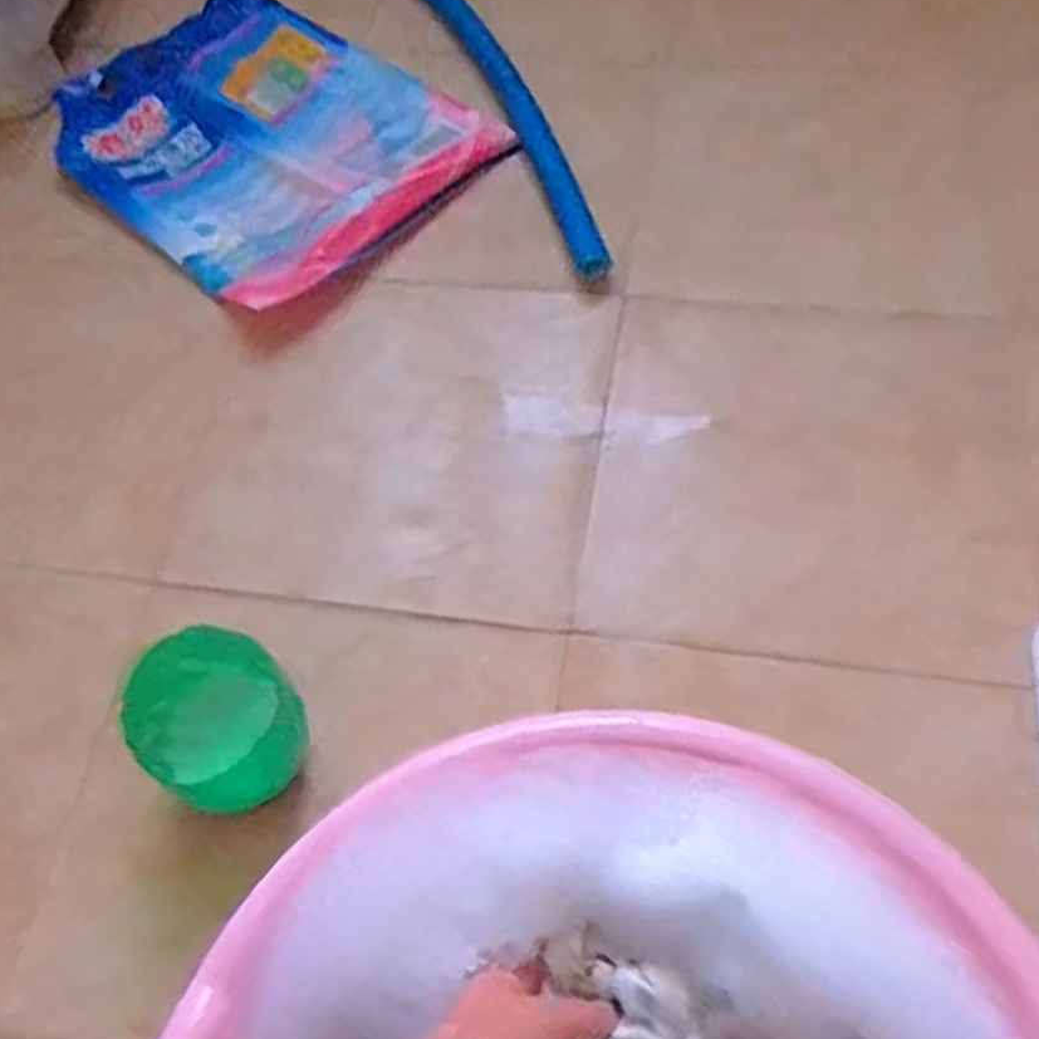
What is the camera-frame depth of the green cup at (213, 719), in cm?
57.5
